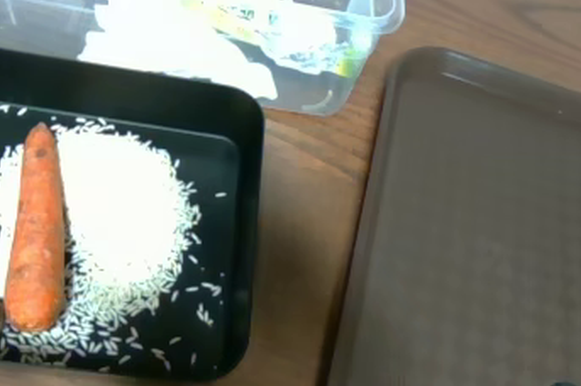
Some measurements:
Question: Teleop here, how wide is the orange carrot-like stick at (36,264) so I can set the jaws?
Answer: 2.4 centimetres.

Question: For this image, determine the depth of the orange carrot-like stick at (36,264).
Answer: 28.1 centimetres.

